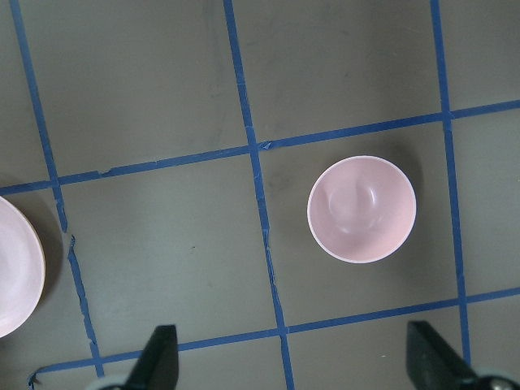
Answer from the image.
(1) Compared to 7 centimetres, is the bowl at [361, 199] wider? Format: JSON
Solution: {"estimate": true}
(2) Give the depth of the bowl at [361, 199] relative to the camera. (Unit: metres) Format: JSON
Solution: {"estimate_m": 0.461}
